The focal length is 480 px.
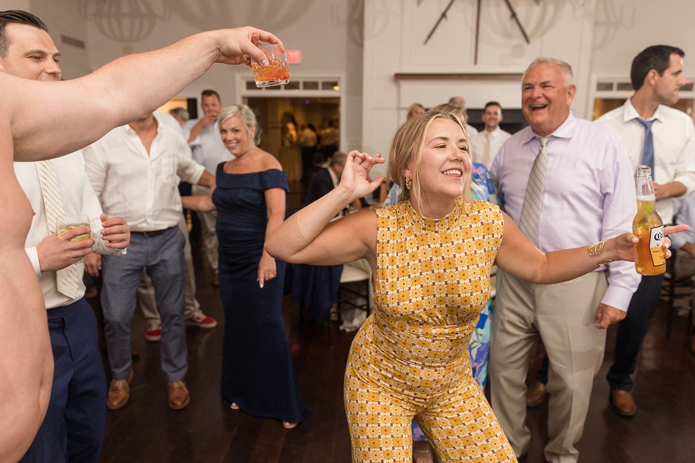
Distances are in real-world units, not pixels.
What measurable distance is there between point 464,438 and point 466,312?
352mm

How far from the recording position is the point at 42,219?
5.05ft

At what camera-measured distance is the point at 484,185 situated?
2.15m

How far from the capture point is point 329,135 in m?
10.4

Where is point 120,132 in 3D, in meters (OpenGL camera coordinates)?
(-1.18, 0.51, -2.50)

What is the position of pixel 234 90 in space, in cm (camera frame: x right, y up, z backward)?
(-183, 228, -783)

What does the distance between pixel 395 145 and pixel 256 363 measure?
1.59 m

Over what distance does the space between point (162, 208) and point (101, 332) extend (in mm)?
1311

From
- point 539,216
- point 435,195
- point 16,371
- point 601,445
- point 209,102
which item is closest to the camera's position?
point 16,371

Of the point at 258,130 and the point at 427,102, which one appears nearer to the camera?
the point at 258,130

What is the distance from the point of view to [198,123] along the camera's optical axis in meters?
4.94

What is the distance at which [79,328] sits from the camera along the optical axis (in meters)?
1.57

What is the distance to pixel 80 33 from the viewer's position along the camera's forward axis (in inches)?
297

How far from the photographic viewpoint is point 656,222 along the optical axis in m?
1.31

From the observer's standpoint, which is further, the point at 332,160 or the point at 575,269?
the point at 332,160

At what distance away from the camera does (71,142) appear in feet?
2.97

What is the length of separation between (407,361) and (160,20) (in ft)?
26.0

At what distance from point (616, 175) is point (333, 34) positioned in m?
6.47

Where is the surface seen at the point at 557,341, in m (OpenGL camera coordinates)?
(0.88, -0.47, -2.00)

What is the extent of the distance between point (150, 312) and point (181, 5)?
5.84m

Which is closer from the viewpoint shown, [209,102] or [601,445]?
[601,445]

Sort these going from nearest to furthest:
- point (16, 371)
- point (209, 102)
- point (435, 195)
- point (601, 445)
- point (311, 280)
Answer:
point (16, 371) < point (435, 195) < point (601, 445) < point (311, 280) < point (209, 102)

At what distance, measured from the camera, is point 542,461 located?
224 centimetres
